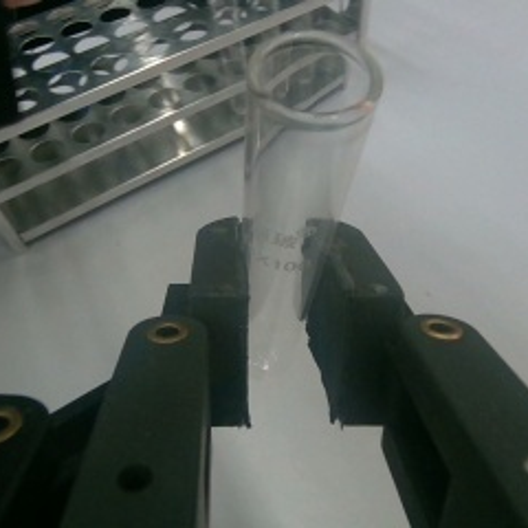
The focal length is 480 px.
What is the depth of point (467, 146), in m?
0.280
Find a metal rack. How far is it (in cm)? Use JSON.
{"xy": [130, 64], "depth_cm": 23.8}
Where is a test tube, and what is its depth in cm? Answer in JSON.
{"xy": [315, 71], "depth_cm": 6.9}
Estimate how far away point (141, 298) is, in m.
0.238
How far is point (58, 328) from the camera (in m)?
0.231
